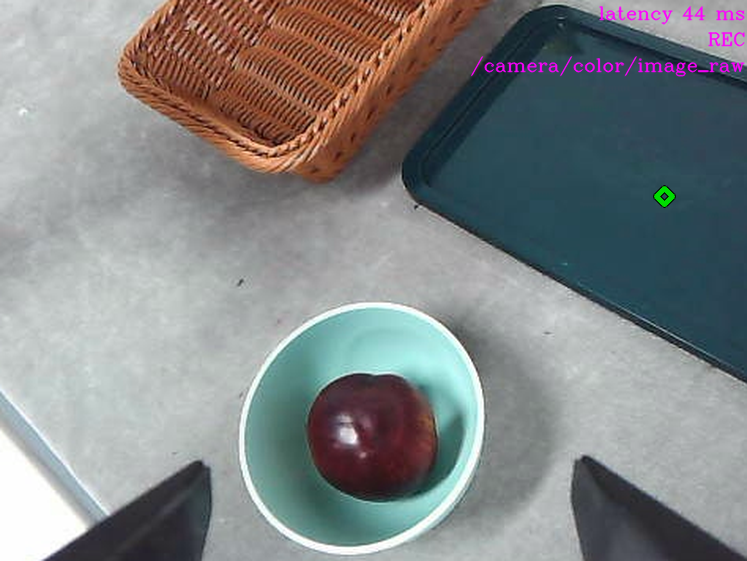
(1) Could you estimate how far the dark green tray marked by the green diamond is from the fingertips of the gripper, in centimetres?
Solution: 31.7
